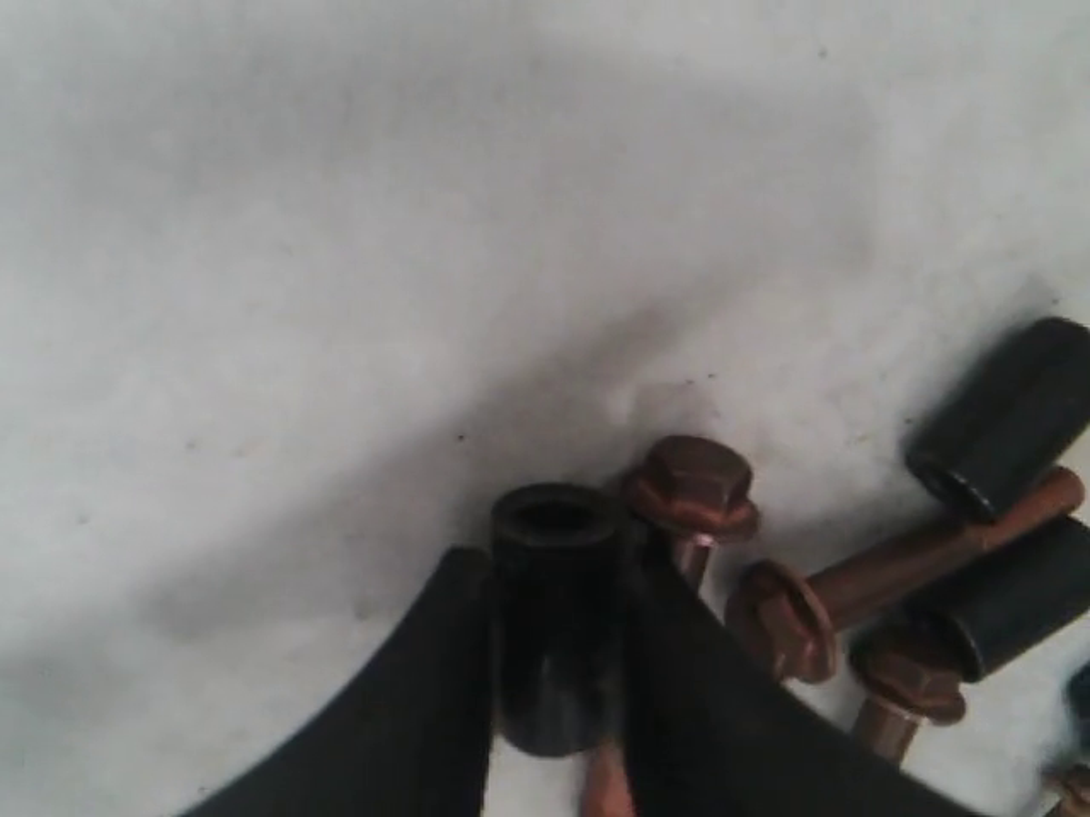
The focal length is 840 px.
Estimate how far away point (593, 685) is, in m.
0.11
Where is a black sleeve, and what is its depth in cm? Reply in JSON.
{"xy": [556, 654], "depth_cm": 10.6}
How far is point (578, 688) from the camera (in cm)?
10.7
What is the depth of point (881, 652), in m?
0.15
